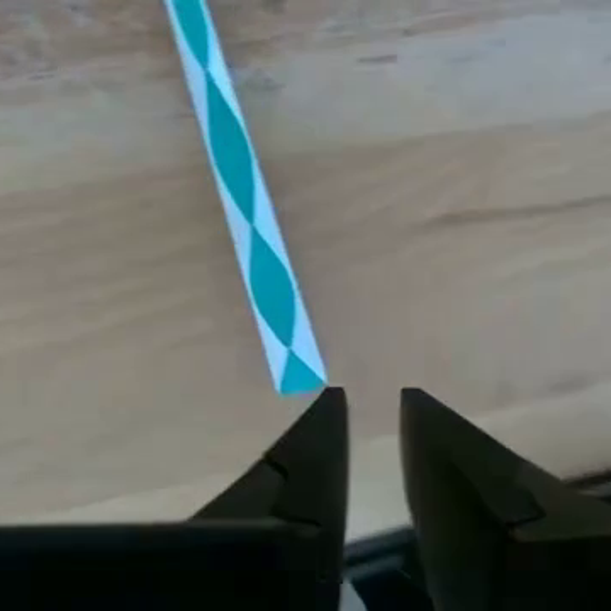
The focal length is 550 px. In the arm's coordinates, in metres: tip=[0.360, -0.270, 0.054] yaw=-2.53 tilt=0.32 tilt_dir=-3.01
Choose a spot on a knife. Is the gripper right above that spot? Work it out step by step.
Knife: at (240, 204)
Spot straight below the gripper: (308, 303)
Offset right in the image ≈ -0.018 m
Offset up in the image ≈ 0.031 m
Image right, in the arm's axes = (cos(yaw), sin(yaw)) = (cos(-2.53), sin(-2.53)) = (-0.819, -0.574)
Image up, in the arm's axes = (-sin(yaw), cos(yaw)) = (0.574, -0.819)
Move = offset right × image right + offset up × image up = -0.018 × (-0.819, -0.574) + 0.031 × (0.574, -0.819) = (0.033, -0.015) m
Target = tip + move = (0.360, -0.270) + (0.033, -0.015) = (0.393, -0.285) m
Length of the move = √(0.033² + (-0.015)²) = 0.036 m
Lined up (within 0.02 m)? 0.036 ≥ 0.02, so no
